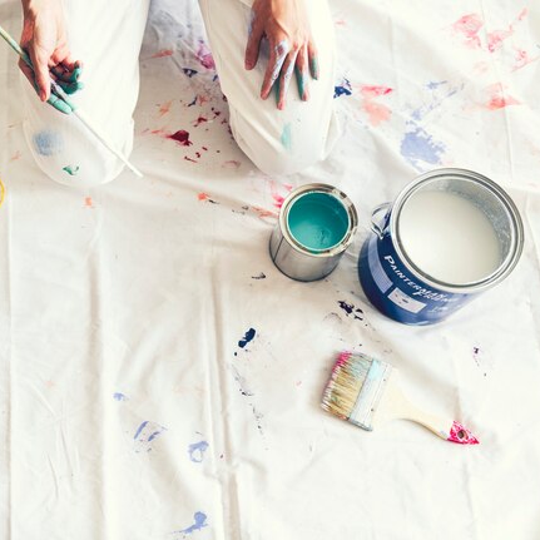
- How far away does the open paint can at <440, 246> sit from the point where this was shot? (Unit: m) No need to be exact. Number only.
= 1.30
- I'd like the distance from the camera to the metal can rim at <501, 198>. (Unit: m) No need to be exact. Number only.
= 1.28
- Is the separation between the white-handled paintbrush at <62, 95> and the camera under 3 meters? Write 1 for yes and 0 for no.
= 1
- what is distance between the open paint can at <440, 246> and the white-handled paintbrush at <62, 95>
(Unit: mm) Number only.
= 505
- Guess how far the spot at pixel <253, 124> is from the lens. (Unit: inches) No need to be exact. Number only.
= 53
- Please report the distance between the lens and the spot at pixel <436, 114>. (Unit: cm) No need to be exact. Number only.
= 145
